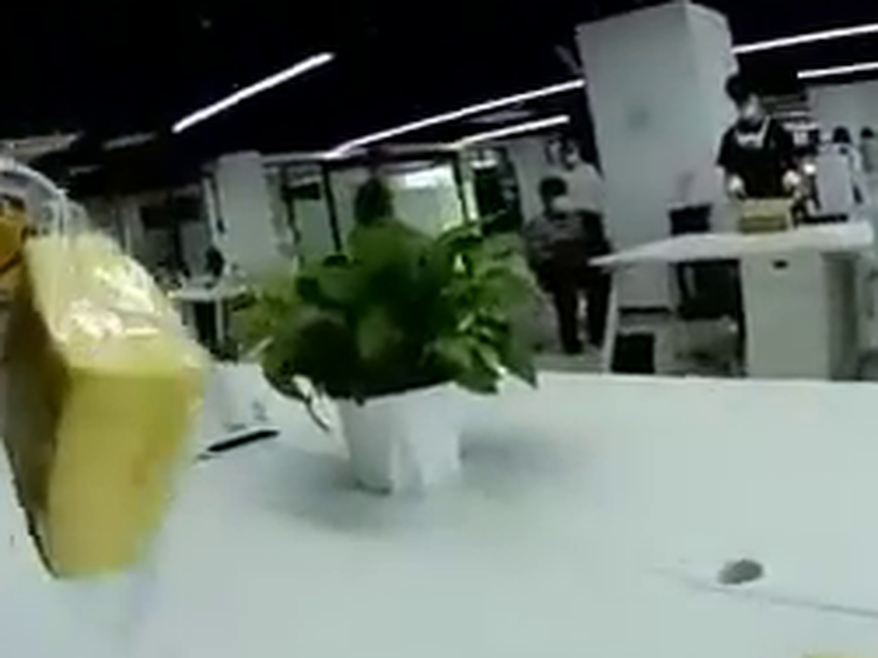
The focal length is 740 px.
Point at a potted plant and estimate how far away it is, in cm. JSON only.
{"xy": [400, 323], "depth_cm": 81.6}
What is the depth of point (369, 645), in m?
0.56
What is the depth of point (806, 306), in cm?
269.3
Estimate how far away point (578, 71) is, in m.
5.45
